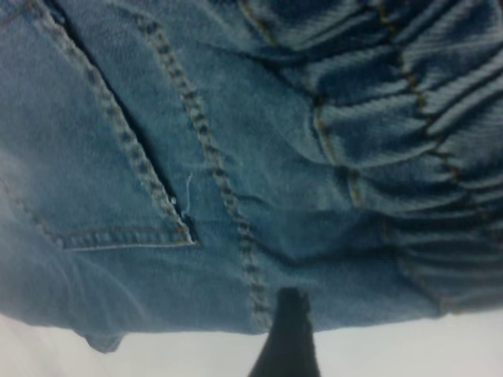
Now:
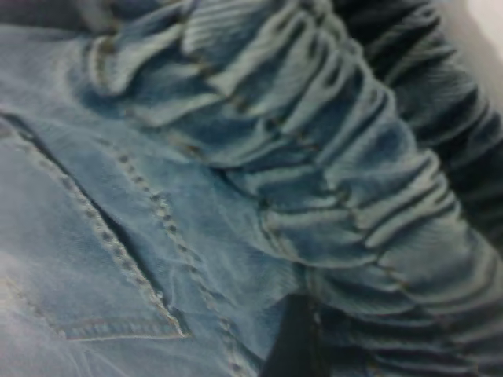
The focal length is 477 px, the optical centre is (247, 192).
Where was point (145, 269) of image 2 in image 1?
[161, 174]
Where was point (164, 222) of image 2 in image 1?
[195, 122]
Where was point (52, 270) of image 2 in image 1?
[59, 174]
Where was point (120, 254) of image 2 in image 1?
[138, 156]
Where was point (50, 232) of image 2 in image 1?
[64, 132]
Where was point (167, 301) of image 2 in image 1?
[181, 207]
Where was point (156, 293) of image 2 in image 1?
[170, 199]
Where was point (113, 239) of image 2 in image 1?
[133, 139]
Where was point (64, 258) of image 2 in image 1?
[76, 160]
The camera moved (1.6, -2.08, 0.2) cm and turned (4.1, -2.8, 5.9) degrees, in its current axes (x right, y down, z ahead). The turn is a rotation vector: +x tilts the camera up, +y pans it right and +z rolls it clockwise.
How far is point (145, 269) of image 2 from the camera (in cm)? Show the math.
In image 1: (161, 174)
Lens distortion: small
With the camera's turn undone = (161, 174) rotated by (-4.1, 2.8, -5.9) degrees = (185, 216)
Disparity in y = 216 − 269 = -53 px
Pixels from centre = 216 − 192 = 24 px
Depth = (focal length × move down − pixels from centre × move ahead) ÷ disparity = (477 × (-2.08) − 24 × 0.2) ÷ (-53) = (-992.16 − 4.8) ÷ (-53) = -996.96 ÷ (-53) = 18.8 cm
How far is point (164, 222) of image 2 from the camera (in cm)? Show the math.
In image 1: (195, 122)
Lens distortion: small
With the camera's turn undone = (195, 122) rotated by (-4.1, 2.8, -5.9) degrees = (214, 161)
Disparity in y = 161 − 222 = -61 px
Pixels from centre = 161 − 192 = -31 px
Depth = (focal length × move down − pixels from centre × move ahead) ÷ disparity = (477 × (-2.08) − (-31) × 0.2) ÷ (-61) = (-992.16 − (-6.2)) ÷ (-61) = -985.96 ÷ (-61) = 16.2 cm
